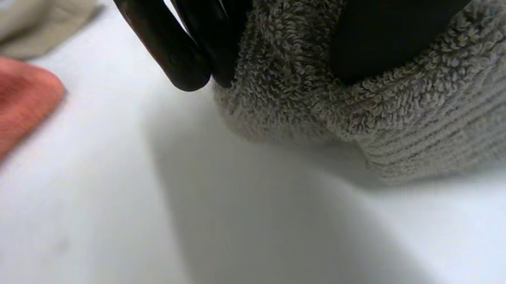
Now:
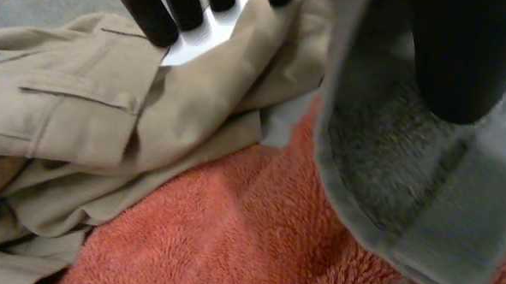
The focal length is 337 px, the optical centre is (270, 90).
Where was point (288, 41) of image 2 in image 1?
[37, 21]
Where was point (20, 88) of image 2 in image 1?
out of view
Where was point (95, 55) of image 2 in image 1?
out of view
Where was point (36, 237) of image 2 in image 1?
out of view
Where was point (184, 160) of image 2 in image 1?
out of view
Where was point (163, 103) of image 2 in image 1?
out of view
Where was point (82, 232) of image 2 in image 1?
out of view
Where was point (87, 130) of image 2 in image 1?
out of view
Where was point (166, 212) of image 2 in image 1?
out of view
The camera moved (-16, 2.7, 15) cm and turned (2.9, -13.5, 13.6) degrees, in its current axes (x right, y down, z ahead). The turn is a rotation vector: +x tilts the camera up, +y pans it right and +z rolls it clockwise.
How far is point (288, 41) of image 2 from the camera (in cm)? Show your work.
Same point in image 1: (37, 21)
Lens distortion: small
With the camera's turn undone = (37, 21) rotated by (-2.9, 13.5, -13.6) degrees = (134, 87)
Disparity in x = 134 - 288 = -154 px
Pixels from centre = 134 - 270 = -136 px
Depth = (focal length * move right - pixels from centre * move ahead) / disparity = (337 * (-16) - (-136) * 15) / (-154) = (-5392 - (-2040)) / (-154) = -3352 / (-154) = 21.8 cm
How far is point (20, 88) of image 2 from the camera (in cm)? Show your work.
Same point in image 1: out of view, so can't triangulate
Depth ≈ 15.7 cm
